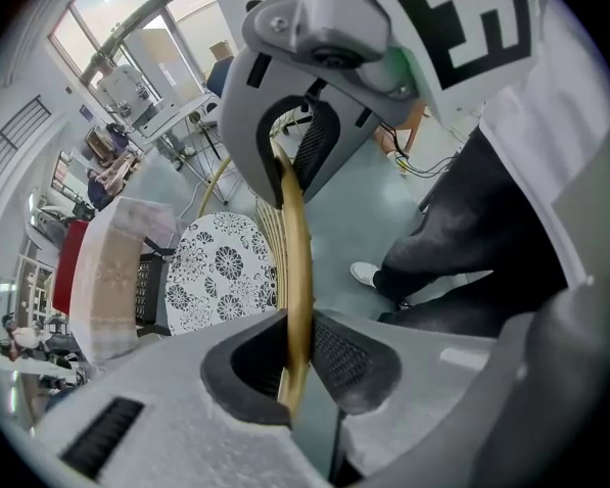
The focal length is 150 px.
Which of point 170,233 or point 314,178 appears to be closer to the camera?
point 314,178

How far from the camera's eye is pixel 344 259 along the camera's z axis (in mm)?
820

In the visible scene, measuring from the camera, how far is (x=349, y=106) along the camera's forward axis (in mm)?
69

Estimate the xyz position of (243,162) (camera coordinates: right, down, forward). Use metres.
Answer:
(-0.037, -0.050, 0.083)

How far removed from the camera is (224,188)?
1.156 metres

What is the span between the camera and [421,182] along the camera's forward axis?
0.971 metres

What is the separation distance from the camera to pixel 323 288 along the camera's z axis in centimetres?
78.5

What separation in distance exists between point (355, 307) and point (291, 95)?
821 mm

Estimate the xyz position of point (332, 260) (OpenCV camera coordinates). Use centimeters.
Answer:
(14.9, 9.1, 82.8)

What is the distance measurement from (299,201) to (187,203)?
1569 mm

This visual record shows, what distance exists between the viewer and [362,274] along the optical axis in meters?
0.735

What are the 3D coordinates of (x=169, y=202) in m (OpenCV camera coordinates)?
(-1.427, -0.419, 1.260)

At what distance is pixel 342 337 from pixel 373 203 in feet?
3.223

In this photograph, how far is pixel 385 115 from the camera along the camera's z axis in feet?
0.248

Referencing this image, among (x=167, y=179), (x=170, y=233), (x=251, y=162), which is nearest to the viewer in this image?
(x=251, y=162)

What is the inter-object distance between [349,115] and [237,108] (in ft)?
0.211

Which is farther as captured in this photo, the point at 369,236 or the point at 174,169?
the point at 174,169

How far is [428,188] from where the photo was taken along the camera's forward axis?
3.127ft

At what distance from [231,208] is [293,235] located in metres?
1.142

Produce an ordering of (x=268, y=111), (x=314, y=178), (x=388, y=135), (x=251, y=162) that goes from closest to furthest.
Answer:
(x=268, y=111)
(x=251, y=162)
(x=314, y=178)
(x=388, y=135)

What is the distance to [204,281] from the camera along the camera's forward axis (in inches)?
15.02

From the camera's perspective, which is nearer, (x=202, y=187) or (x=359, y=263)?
(x=359, y=263)

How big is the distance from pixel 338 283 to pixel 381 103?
782mm
